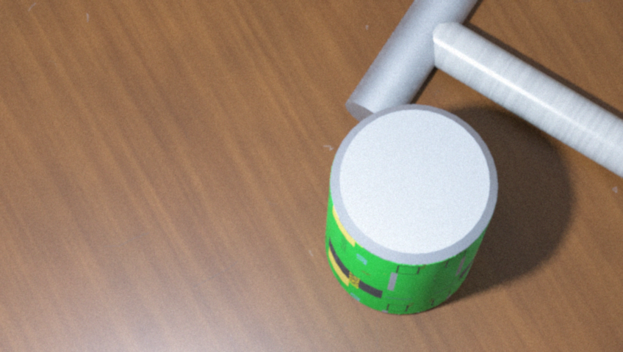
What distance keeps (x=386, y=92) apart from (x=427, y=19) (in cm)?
4.4

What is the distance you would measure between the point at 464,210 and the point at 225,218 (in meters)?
0.16

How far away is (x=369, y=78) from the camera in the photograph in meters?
0.90

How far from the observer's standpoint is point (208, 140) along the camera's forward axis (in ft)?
3.00

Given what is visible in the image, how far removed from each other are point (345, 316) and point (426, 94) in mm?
123

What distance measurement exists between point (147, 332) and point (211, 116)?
0.378 feet

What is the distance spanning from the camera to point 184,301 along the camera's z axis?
0.89 meters

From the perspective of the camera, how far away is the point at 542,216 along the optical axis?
0.91 metres

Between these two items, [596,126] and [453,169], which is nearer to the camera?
[453,169]

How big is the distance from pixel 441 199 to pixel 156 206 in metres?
0.17

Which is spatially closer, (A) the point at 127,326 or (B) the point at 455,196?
(B) the point at 455,196

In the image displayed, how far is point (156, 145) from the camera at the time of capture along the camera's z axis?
3.000 ft

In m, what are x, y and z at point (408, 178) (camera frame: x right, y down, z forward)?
(0.043, 0.001, 0.796)

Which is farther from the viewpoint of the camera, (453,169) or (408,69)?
(408,69)

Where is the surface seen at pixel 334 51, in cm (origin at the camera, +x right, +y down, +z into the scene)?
(1.2, -6.4, 93.0)

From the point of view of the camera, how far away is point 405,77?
2.954 ft

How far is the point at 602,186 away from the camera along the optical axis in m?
0.91

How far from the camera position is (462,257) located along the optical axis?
806 mm

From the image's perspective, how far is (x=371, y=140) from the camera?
80.1cm

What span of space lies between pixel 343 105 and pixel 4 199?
0.18 meters

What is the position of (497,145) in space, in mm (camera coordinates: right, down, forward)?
(94, -15, 917)
